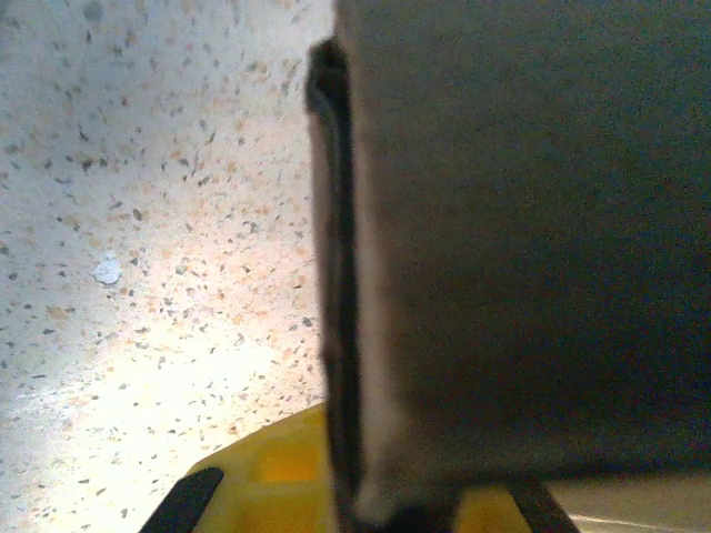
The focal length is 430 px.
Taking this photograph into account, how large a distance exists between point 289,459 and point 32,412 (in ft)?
0.36

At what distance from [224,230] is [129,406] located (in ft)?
0.23

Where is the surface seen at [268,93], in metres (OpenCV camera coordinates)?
(-0.028, -0.055, 0.139)

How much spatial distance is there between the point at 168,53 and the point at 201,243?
2.25 inches

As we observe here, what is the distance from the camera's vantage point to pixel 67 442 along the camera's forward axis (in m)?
0.14

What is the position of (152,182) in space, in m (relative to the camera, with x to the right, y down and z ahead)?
(-0.062, -0.025, 0.131)

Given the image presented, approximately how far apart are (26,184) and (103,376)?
0.06m

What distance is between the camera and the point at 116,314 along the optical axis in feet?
0.45

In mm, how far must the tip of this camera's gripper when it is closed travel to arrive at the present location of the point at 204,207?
87

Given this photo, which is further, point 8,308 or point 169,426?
point 169,426

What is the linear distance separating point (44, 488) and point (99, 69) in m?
0.13

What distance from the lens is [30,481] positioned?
14.0 cm

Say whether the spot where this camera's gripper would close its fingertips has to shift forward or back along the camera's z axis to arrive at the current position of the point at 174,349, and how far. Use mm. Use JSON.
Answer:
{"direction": "forward", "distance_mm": 56}

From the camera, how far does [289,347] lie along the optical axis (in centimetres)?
17.2

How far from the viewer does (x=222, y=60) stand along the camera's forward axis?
12.9 cm

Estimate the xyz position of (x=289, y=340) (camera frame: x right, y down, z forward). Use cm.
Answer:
(-2.6, 2.9, 17.1)

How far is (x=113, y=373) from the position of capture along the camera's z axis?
142mm

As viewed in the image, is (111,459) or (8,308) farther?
(111,459)

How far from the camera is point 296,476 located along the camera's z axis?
0.07 meters

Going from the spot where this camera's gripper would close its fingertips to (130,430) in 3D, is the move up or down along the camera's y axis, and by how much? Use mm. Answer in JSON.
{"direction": "down", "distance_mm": 24}

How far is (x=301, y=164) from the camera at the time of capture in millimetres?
151

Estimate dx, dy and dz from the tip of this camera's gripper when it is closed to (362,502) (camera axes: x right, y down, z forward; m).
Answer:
(0.000, -0.003, -0.037)

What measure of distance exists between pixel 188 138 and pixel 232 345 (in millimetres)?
74

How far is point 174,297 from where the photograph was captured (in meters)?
0.14

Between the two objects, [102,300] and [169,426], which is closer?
[102,300]
